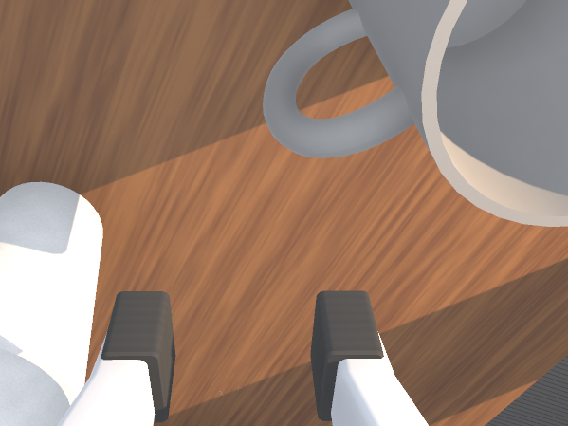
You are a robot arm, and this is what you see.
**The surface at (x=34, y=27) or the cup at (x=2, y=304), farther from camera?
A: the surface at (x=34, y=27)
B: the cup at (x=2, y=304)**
A: the surface at (x=34, y=27)

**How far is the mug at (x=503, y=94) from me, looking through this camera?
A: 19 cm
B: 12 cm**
A: 19 cm

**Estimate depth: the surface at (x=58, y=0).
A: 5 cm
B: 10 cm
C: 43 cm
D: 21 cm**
D: 21 cm

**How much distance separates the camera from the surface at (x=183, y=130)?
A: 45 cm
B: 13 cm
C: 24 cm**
C: 24 cm

